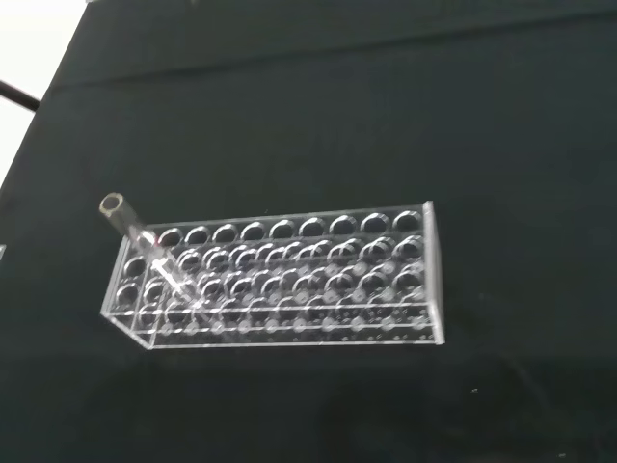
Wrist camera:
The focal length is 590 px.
Let me know the depth of the test tube at (145, 240). Roughly is fine. 0.44 m
distance from camera to the rack at (289, 276)? Roughly is fine. 0.45 m
More than 0.4 m between the camera and the surface at (470, 168)? yes
Camera distance of the surface at (355, 38)? Roughly is fine. 0.65 m
How far into the scene is the cloth at (387, 106), counting from the camera? Roughly is fine. 0.58 m
